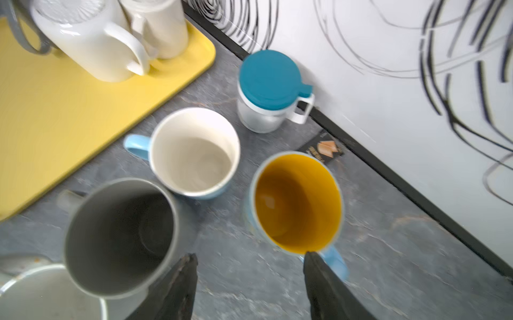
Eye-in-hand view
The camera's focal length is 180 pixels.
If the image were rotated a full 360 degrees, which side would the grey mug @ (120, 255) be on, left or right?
left
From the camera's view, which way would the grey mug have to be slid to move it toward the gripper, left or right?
right
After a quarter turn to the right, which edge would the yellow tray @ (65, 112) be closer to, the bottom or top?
top
